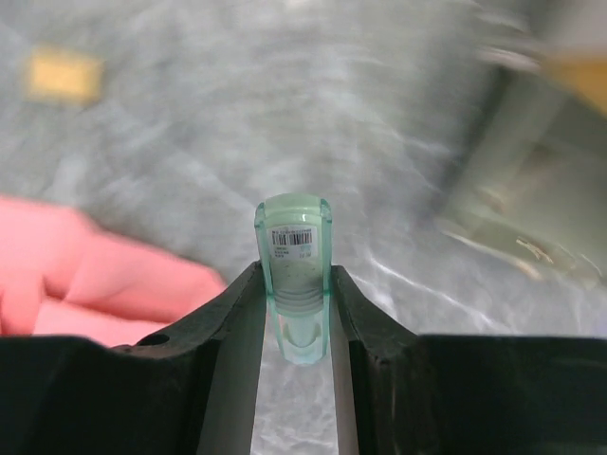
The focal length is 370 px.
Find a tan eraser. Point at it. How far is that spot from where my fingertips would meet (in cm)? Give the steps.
Where the fingertips would meet: pixel (297, 271), depth: about 14.9 cm
Tan eraser: pixel (62, 75), depth: about 20.6 cm
Forward = object depth - fingertip depth = 20.6 - 14.9 = 5.7 cm
Right of the fingertips: about -13.4 cm
Down from the fingertips: about -10.3 cm
Straight-line distance = sqrt(forward^2 + right^2 + down^2) = sqrt(5.7^2 + (-13.4)^2 + (-10.3)^2) = 17.8 cm
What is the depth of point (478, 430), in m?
0.029
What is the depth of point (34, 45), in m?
0.203
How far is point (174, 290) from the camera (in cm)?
28.4
